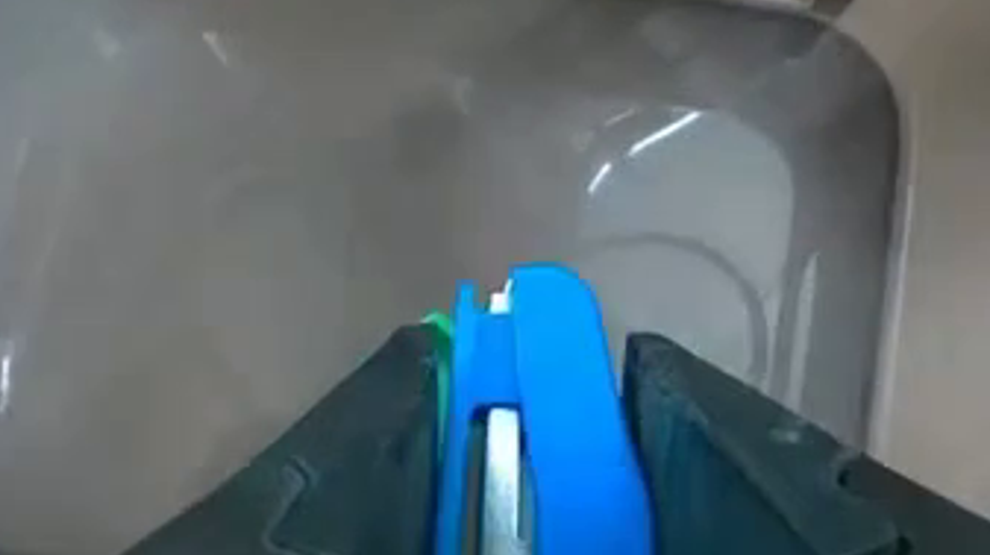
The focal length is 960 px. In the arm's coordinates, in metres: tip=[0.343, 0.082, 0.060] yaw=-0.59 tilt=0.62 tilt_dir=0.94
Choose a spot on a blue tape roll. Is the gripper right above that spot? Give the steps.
Blue tape roll: at (547, 462)
Spot straight below the gripper: (534, 372)
Error right in the image ≈ -0.001 m
Error up in the image ≈ -0.011 m
Image right, in the arm's axes = (cos(yaw), sin(yaw)) = (cos(-0.59), sin(-0.59)) = (0.831, -0.556)
Image up, in the arm's axes = (-sin(yaw), cos(yaw)) = (0.556, 0.831)
Move = error right × image right + error up × image up = -0.001 × (0.831, -0.556) + (-0.011) × (0.556, 0.831) = (-0.007, -0.009) m
Goal = tip + move = (0.343, 0.082) + (-0.007, -0.009) = (0.336, 0.073) m
Length of the move = √((-0.007)² + (-0.009)²) = 0.011 m
Lined up (within 0.02 m)? 0.011 < 0.02, so yes
